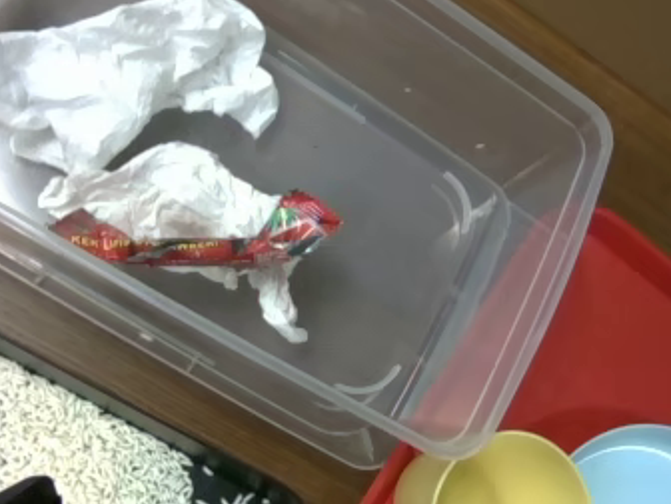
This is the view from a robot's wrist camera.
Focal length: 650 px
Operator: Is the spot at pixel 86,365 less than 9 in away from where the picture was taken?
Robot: No.
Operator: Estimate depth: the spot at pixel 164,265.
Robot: 11.1 in or so.
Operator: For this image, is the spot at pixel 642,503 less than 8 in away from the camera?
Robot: No.
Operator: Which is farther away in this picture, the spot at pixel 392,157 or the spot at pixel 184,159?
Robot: The spot at pixel 392,157 is more distant.
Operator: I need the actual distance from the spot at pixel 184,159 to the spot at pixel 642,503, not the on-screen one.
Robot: About 12.8 in apart.
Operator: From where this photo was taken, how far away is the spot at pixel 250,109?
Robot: Depth: 14.1 in.
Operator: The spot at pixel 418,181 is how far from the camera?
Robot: Maybe 15.3 in.
